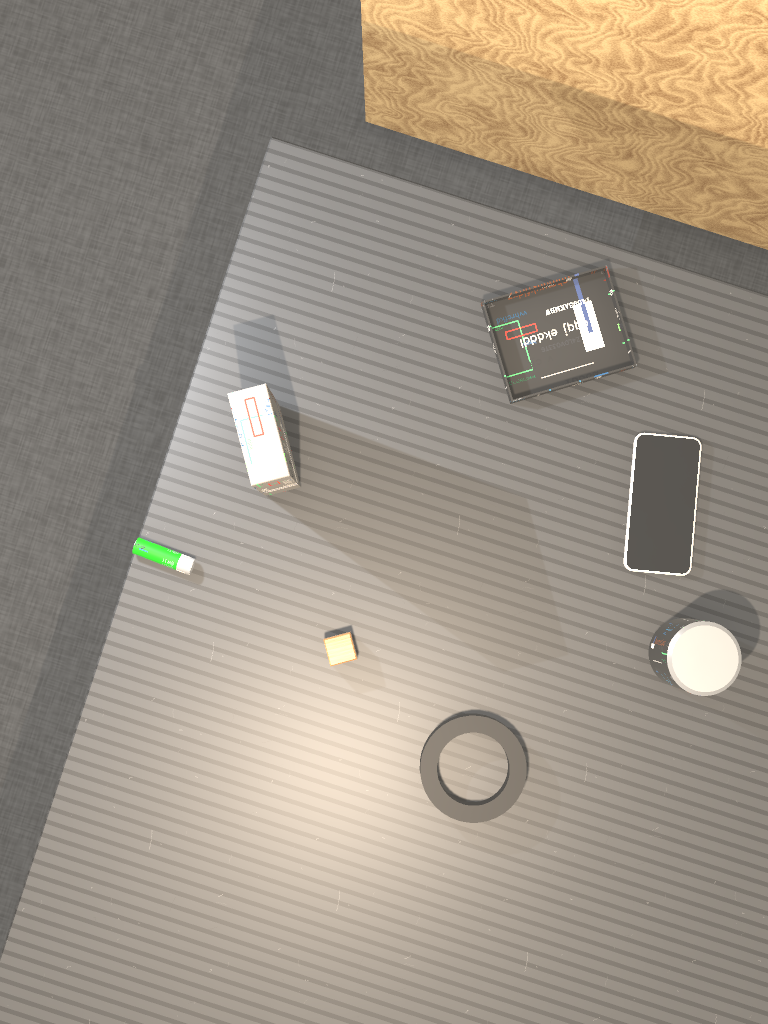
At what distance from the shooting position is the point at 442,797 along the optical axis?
59.99 inches

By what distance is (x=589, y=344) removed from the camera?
5.137 feet

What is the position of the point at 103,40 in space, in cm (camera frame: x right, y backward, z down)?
(-48.8, -253.9, -82.0)

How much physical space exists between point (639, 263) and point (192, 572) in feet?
1.914

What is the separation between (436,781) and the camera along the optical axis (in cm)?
152.5

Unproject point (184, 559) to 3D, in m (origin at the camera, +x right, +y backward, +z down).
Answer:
(-0.211, -1.542, 0.050)

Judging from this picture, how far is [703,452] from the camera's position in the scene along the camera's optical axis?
1.564 meters

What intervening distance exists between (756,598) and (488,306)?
42.3 cm

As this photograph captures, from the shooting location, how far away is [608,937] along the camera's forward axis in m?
1.541

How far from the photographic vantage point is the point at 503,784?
1544 millimetres

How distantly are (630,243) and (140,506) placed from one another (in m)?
0.958

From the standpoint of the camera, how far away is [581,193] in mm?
2527

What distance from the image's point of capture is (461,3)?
1901 millimetres

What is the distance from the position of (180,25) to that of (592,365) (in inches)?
52.23
